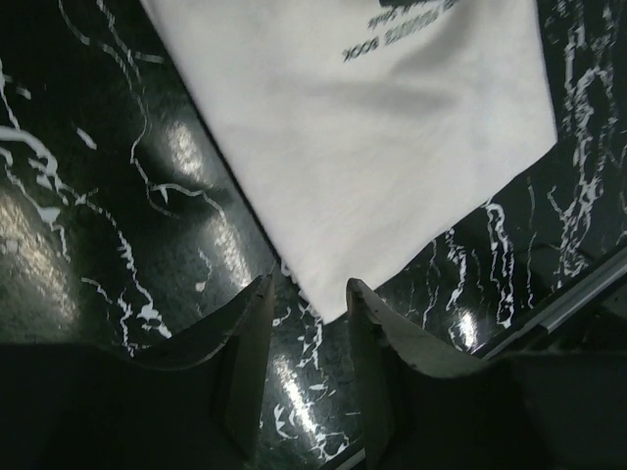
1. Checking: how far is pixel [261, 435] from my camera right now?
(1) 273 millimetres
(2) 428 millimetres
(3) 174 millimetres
1
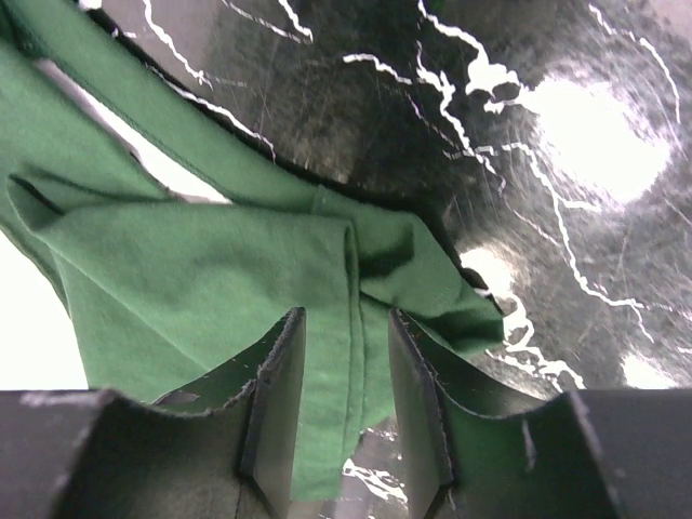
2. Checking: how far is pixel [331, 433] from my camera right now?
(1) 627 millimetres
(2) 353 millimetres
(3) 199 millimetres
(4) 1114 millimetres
3
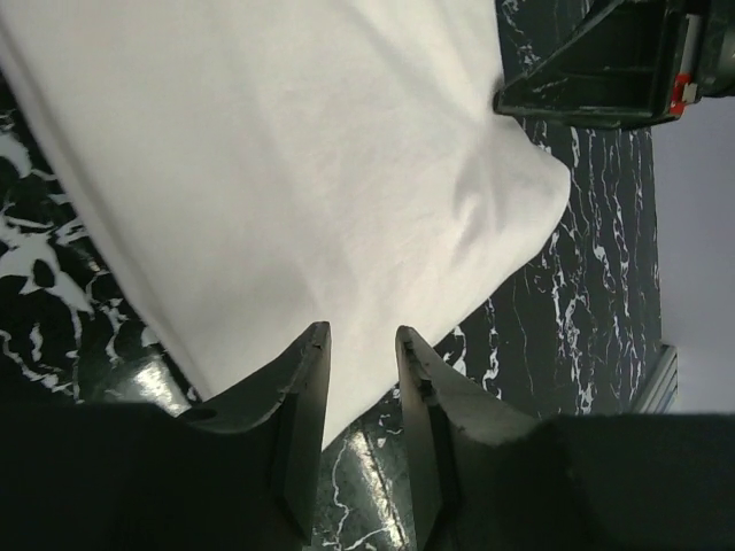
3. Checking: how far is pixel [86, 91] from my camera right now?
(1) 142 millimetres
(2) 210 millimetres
1
